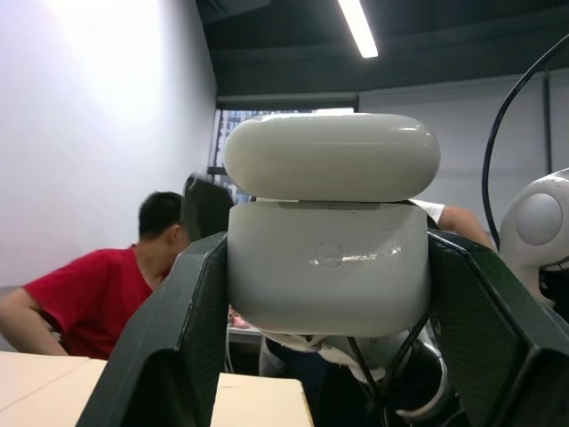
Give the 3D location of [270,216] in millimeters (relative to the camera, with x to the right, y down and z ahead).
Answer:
(-3, 0, 90)

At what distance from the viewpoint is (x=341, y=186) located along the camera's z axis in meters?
0.085

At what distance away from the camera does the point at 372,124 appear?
81 millimetres

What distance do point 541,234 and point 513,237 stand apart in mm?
24

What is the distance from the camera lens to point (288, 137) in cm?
8.2

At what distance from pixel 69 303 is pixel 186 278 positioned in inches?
40.98

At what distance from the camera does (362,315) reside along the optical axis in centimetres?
8.3

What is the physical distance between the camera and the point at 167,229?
3.429 ft

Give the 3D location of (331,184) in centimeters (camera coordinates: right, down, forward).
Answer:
(1.2, -0.8, 8.5)

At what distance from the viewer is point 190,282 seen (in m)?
0.073

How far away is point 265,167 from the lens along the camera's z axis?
0.084 m

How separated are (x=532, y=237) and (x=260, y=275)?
0.271 meters

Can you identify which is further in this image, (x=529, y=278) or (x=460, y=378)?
(x=529, y=278)

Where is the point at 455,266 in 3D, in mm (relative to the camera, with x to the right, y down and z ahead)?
(38, 11, 78)

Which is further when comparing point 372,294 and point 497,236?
point 497,236

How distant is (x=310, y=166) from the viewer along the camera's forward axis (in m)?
0.083

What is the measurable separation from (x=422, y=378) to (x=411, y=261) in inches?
9.21

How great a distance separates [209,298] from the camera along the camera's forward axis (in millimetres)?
75

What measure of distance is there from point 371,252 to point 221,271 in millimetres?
37

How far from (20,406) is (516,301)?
626mm

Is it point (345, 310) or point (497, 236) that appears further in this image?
point (497, 236)
